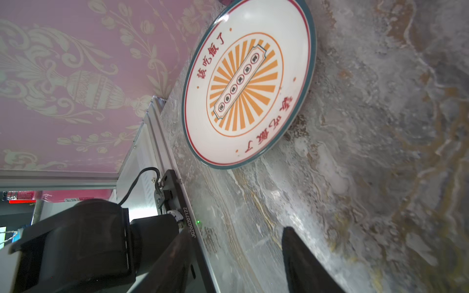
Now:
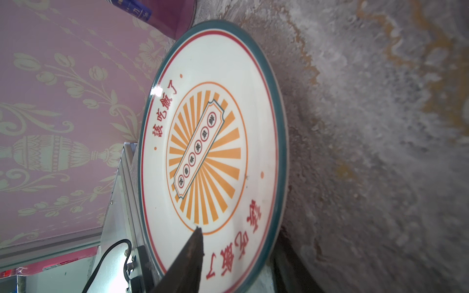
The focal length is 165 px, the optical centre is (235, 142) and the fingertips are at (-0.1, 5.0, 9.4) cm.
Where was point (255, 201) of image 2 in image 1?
[287, 97]
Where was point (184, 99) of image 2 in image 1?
[230, 48]
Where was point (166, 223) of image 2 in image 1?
[205, 138]
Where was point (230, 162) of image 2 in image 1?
[268, 83]
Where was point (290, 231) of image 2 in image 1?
[306, 115]
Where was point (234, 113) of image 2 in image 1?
[274, 50]
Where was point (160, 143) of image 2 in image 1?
[202, 83]
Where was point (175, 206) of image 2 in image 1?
[214, 125]
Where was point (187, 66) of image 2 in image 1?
[238, 21]
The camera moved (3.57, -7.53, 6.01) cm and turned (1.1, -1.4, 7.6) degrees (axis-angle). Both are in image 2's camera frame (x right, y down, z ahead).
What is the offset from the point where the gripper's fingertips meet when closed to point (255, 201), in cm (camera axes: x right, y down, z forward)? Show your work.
In image 1: (287, 97)
Lens distortion: small, but non-square pixels can throw off triangulation
Estimated depth ≈ 9.4 cm
Right of the camera ≈ 1.1 cm
Down from the camera ≈ 3.2 cm
From the fingertips = (right, down, depth) - fingertips = (1.1, 3.2, 9.4) - (-0.1, 5.0, 9.4) = (1.2, -1.8, 0.0) cm
Between the fingers? maybe
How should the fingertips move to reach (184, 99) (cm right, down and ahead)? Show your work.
In image 1: (230, 48)
Lens distortion: small, but non-square pixels can throw off triangulation
Estimated depth ≈ 17.2 cm
Right of the camera ≈ -5.3 cm
Down from the camera ≈ -4.2 cm
From the fingertips = (right, down, depth) - fingertips = (-5.3, -4.2, 17.2) - (-0.1, 5.0, 9.4) = (-5.2, -9.2, 7.8) cm
Between the fingers? no
